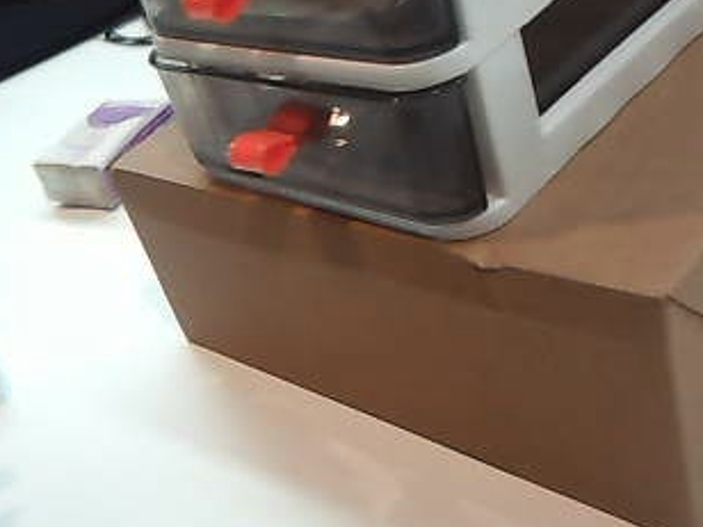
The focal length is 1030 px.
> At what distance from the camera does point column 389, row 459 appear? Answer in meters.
0.366 m from the camera.
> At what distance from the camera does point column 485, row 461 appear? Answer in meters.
0.351 m from the camera.
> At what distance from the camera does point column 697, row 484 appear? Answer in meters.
0.294 m from the camera.
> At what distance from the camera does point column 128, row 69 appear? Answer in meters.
0.758 m from the camera.
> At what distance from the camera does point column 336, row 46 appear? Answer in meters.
0.294 m from the camera.
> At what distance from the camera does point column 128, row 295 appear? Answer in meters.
0.502 m from the camera.
